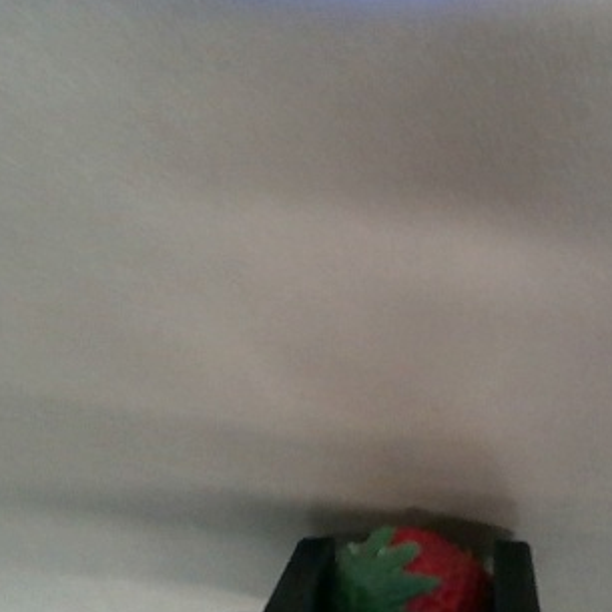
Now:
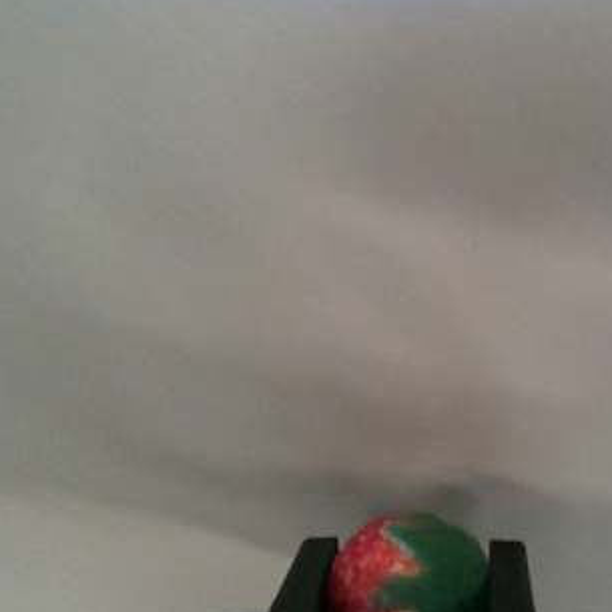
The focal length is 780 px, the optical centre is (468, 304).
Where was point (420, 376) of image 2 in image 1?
out of view
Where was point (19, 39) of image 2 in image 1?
out of view
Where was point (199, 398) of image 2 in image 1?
out of view
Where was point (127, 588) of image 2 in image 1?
[596, 531]
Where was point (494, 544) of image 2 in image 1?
on the gripper
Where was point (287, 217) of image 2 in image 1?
out of view
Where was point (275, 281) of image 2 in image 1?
out of view
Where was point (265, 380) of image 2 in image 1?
out of view
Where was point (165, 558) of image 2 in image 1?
out of view
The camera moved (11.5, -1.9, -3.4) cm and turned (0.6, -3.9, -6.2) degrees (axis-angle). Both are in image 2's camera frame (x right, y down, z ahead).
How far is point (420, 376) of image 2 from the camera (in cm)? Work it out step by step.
Match in image 1: out of view, so can't triangulate
Depth ≈ 15.4 cm
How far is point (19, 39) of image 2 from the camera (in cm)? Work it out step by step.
Match in image 1: out of view, so can't triangulate
Depth ≈ 13.3 cm
